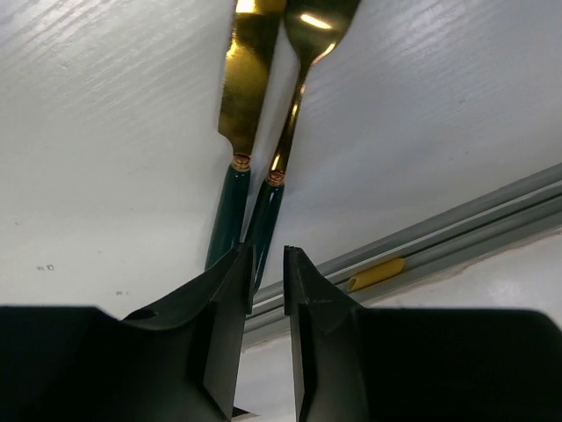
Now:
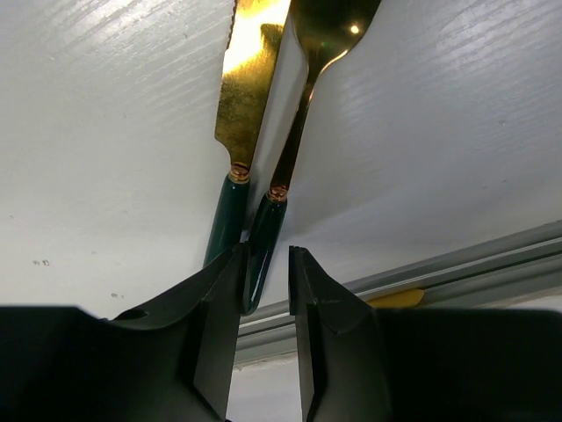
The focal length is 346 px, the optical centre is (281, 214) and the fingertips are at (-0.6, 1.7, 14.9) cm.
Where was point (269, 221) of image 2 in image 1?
[269, 205]
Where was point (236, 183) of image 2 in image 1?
[239, 171]
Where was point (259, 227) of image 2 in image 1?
[260, 210]
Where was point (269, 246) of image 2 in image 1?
[268, 229]
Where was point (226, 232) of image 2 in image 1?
[230, 218]
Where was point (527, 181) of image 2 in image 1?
[484, 152]
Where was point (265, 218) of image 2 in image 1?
[265, 202]
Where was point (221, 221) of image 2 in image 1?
[225, 208]
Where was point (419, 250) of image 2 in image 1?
[397, 219]
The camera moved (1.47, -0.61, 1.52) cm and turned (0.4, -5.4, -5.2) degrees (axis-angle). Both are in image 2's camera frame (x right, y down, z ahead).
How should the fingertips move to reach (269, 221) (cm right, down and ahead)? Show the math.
Same point in image 1: (269, 205)
Lens distortion: small
Corrected for the turn = (269, 205) rotated by (-0.4, 5.4, 5.2) degrees = (302, 208)
Shift in x = 302 - 269 = 33 px
Pixels from centre = 302 - 281 = 21 px
Depth = (focal length * move right - pixels from centre * move ahead) / shift = (346 * 1.47 - 21 * 1.52) / 33 = (508.62 - 31.92) / 33 = 476.7 / 33 = 14.4 cm
Right of the camera = (x - centre x) * depth / focal length = (269 - 281) * 14.4 / 346 = -0.5 cm
Down from the camera = (y - centre y) * depth / focal length = (221 - 214) * 14.4 / 346 = 0.3 cm
From the fingertips = (right, down, depth) - fingertips = (-0.5, 0.3, 14.4) - (-0.6, 1.7, 14.9) = (0.1, -1.4, -0.5) cm
Between the fingers? maybe
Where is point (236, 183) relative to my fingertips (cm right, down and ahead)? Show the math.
Same point in image 1: (239, 171)
Lens distortion: small
Corrected for the turn = (239, 171) rotated by (-0.4, 5.4, 5.2) degrees = (276, 172)
Shift in x = 276 - 236 = 40 px
Pixels from centre = 276 - 281 = -5 px
Depth = (focal length * move right - pixels from centre * move ahead) / shift = (346 * 1.47 - (-5) * 1.52) / 40 = (508.62 - (-7.6)) / 40 = 516.22 / 40 = 12.9 cm
Right of the camera = (x - centre x) * depth / focal length = (236 - 281) * 12.9 / 346 = -1.7 cm
Down from the camera = (y - centre y) * depth / focal length = (183 - 214) * 12.9 / 346 = -1.2 cm
From the fingertips = (right, down, depth) - fingertips = (-1.7, -1.2, 12.9) - (-0.6, 1.7, 14.9) = (-1.1, -2.9, -2.0) cm
Between the fingers? no
